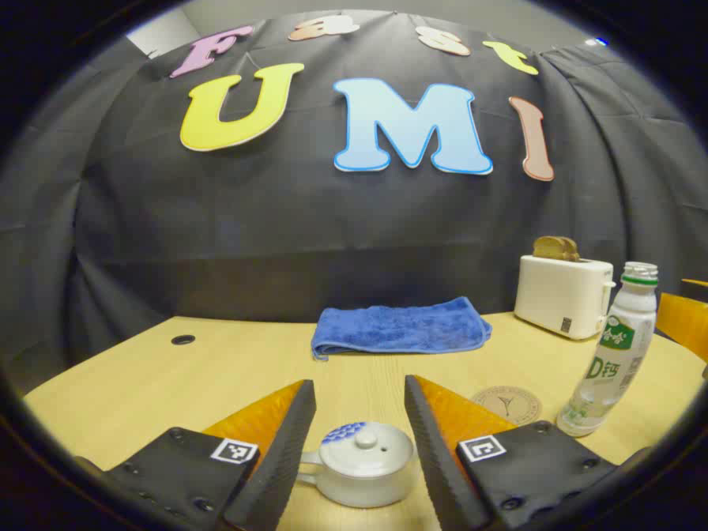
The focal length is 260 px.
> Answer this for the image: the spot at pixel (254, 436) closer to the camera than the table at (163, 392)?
yes
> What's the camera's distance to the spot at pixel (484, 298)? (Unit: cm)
59.2 cm
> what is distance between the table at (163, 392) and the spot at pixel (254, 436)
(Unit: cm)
33.8 cm
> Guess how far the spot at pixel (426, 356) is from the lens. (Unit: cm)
41.4 cm
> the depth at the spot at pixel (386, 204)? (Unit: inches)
22.1 in
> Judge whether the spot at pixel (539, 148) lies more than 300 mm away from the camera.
yes
